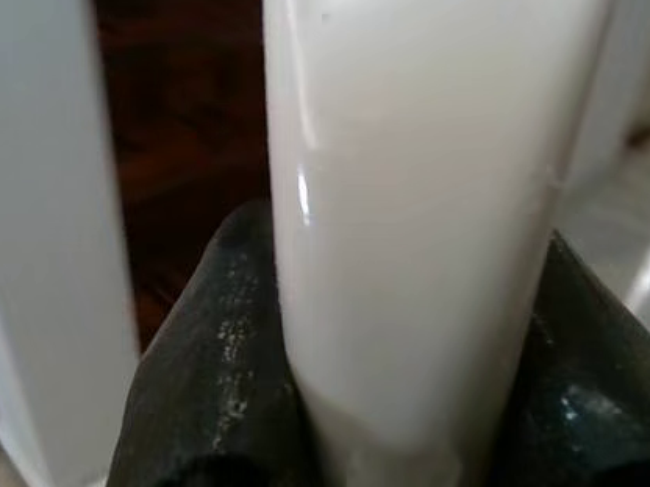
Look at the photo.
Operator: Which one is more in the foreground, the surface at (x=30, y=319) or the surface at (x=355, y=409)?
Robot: surface at (x=355, y=409)
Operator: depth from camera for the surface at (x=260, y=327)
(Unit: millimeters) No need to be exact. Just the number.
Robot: 60
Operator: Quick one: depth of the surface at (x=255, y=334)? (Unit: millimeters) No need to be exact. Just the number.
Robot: 59
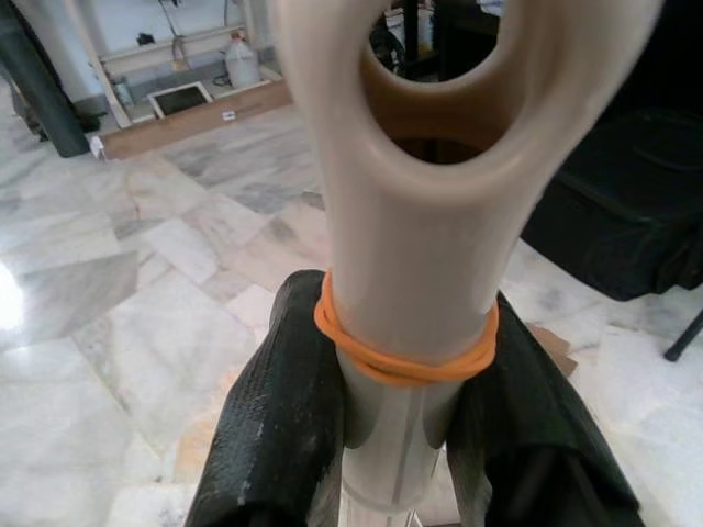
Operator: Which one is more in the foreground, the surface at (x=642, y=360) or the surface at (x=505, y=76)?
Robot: surface at (x=505, y=76)
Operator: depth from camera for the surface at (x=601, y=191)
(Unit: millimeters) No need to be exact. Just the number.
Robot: 910
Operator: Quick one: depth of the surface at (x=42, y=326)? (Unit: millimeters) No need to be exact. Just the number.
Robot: 1127
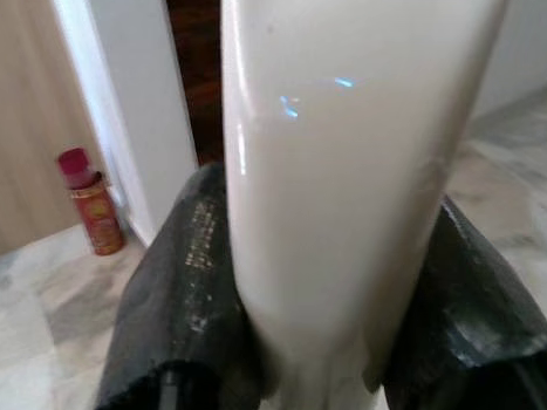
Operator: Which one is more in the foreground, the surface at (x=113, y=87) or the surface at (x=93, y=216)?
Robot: surface at (x=113, y=87)
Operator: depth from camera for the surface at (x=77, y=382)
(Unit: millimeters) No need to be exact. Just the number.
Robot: 992
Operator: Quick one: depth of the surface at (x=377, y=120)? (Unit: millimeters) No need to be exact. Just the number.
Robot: 71
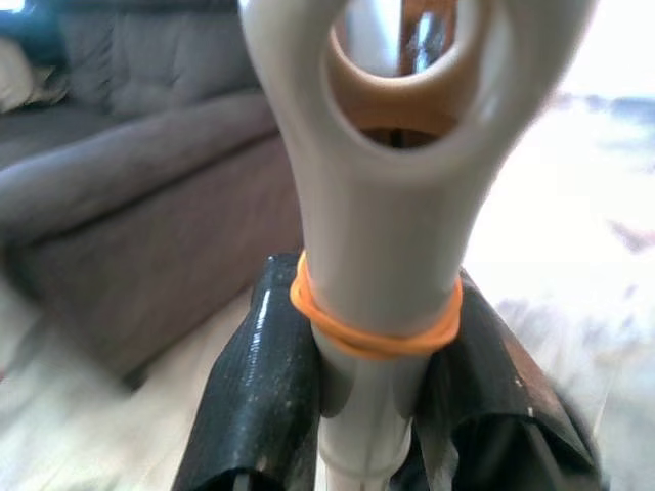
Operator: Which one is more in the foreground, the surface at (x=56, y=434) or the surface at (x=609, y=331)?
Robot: surface at (x=56, y=434)
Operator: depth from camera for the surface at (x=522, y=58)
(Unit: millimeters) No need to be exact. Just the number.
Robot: 51
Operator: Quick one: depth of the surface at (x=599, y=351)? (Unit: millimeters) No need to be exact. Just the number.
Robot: 994
